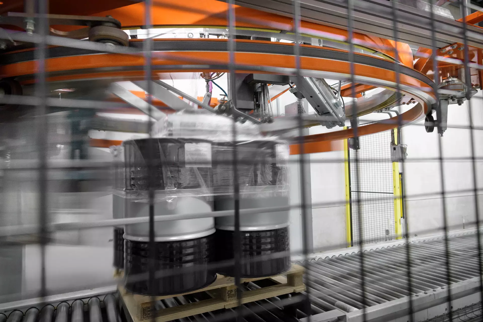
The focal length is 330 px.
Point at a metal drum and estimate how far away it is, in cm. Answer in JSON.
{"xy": [169, 200], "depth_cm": 180.7}
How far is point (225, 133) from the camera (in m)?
1.99
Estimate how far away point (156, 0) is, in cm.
162.4
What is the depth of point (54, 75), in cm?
146.9
